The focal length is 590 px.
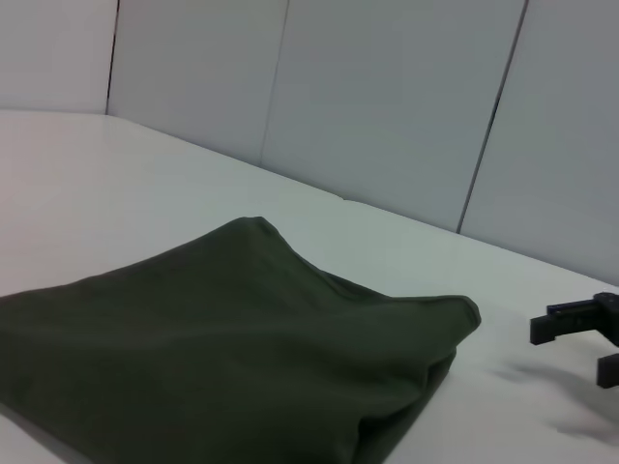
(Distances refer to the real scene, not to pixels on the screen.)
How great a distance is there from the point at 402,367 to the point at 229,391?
0.132 meters

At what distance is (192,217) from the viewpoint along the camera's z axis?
26.40 inches

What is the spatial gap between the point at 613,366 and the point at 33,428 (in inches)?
14.26

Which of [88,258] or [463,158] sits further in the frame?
[463,158]

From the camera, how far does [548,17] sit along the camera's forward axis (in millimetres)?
787

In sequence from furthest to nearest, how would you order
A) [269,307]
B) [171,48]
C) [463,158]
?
1. [171,48]
2. [463,158]
3. [269,307]

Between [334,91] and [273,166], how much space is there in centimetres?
17.5

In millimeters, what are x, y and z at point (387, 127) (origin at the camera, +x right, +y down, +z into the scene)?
(132, -171, 924)

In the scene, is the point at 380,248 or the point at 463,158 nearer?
the point at 380,248

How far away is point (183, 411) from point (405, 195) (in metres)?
0.668

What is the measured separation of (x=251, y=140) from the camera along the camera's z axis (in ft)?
3.485

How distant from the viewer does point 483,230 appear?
868 mm

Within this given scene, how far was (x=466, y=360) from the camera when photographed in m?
0.455

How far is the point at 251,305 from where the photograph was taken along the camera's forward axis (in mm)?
463

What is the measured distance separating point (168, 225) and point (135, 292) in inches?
7.44

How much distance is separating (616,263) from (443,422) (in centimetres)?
54.0

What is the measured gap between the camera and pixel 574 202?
2.625ft

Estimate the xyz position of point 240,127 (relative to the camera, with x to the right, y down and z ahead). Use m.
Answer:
(-0.114, -0.198, 1.071)

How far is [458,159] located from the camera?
873 mm

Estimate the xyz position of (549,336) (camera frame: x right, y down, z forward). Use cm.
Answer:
(19.2, 7.9, 46.3)

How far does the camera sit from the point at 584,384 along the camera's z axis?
0.458m

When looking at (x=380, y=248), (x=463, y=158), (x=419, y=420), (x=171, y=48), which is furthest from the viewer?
(x=171, y=48)

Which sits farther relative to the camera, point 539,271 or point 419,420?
point 539,271
